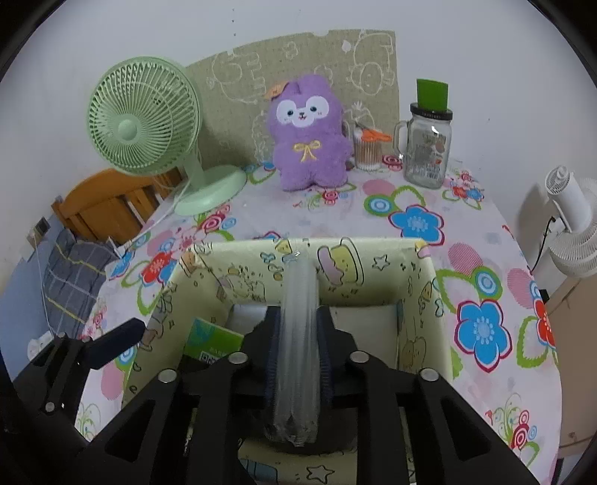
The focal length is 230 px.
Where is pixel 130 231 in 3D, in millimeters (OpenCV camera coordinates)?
(-659, -93, 732)

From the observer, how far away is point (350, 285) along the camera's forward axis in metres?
0.183

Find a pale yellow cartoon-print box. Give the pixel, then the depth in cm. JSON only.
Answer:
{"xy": [377, 257], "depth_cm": 16.1}

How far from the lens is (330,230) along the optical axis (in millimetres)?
314

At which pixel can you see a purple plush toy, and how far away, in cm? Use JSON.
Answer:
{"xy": [310, 131], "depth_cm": 33.3}

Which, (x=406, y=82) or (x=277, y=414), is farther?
(x=406, y=82)

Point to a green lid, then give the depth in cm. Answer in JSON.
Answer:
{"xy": [432, 95], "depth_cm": 23.3}

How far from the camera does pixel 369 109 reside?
1.244 feet

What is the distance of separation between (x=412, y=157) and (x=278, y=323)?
0.355 m

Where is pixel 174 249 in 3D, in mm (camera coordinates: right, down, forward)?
(-207, -9, 352)

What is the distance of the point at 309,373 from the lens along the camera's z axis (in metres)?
0.101

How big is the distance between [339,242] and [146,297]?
29.7 centimetres

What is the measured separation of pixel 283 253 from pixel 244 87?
1.358 feet

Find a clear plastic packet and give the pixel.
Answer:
(299, 321)

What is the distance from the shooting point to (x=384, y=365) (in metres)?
0.074

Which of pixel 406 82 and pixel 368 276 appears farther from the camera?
pixel 406 82

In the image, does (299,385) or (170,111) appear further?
(170,111)

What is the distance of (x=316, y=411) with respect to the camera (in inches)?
3.59

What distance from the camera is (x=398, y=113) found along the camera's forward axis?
370 millimetres

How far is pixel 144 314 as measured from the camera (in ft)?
0.882

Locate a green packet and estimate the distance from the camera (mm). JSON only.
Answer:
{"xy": [213, 338], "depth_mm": 137}

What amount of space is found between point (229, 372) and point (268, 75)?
490 mm

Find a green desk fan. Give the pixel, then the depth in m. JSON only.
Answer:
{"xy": [146, 119], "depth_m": 0.231}
